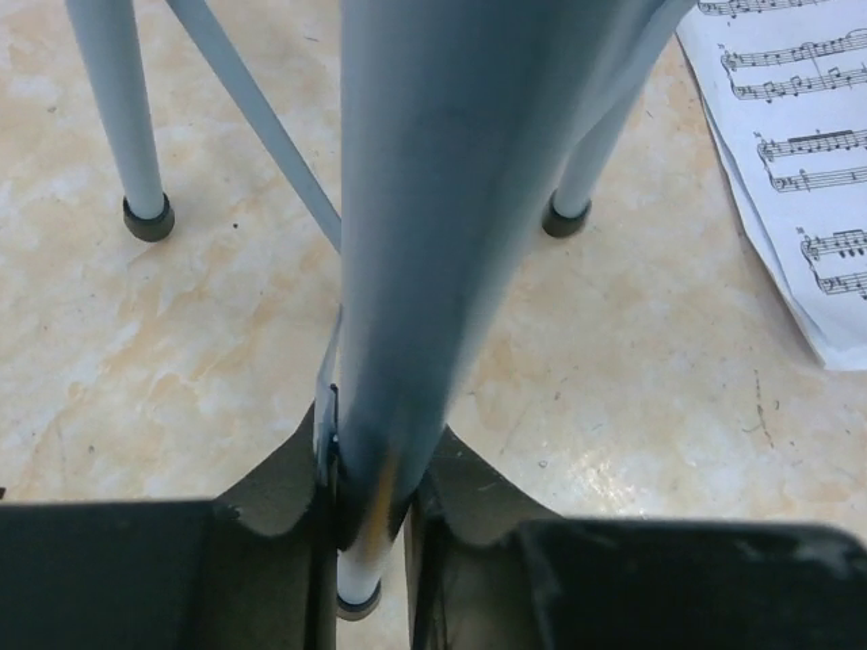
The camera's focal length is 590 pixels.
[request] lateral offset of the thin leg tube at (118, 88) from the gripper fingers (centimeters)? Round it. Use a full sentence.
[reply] I need to move sideways to line up with the thin leg tube at (118, 88), and the move is 8 centimeters to the left.
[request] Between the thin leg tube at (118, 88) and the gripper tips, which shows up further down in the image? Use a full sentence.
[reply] The gripper tips are further down in the image.
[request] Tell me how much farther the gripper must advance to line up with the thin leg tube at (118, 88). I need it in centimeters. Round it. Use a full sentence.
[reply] The remaining forward travel before the fingers are even with the thin leg tube at (118, 88) is 9 centimeters.
